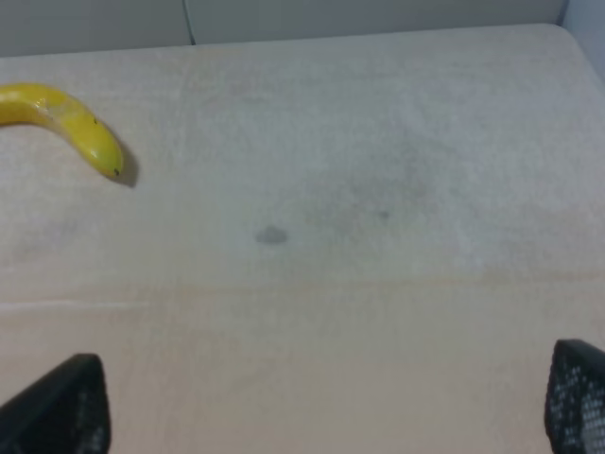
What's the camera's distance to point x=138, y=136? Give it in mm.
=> Point x=138, y=136 sits about 557 mm away.
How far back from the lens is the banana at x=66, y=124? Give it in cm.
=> Its depth is about 50.8 cm.
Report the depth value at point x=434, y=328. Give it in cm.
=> That's 39.8 cm.
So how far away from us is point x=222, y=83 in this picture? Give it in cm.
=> About 61.3 cm.
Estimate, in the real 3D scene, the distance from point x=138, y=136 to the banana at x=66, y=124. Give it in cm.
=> Just about 7.0 cm.
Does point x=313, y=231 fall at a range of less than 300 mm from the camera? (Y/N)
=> N
